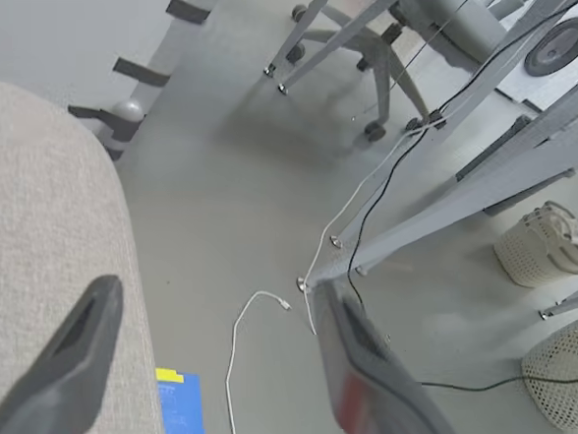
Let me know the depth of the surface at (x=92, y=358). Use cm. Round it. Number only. 8
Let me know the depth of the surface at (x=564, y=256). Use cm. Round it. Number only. 168
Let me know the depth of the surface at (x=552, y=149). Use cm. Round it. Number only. 77
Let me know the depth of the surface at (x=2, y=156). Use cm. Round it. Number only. 31
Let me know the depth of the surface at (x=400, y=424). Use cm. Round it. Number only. 7
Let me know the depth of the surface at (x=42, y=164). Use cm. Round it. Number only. 34
